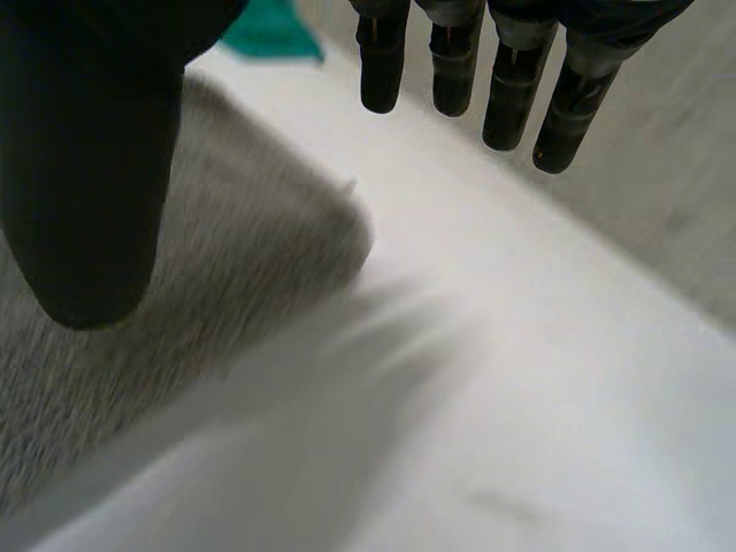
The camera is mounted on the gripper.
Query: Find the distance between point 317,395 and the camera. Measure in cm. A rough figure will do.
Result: 20
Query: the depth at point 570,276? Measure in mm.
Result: 434
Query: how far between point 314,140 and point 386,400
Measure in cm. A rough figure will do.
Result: 27
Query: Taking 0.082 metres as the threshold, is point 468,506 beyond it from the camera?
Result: Yes
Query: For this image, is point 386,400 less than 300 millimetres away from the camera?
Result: Yes
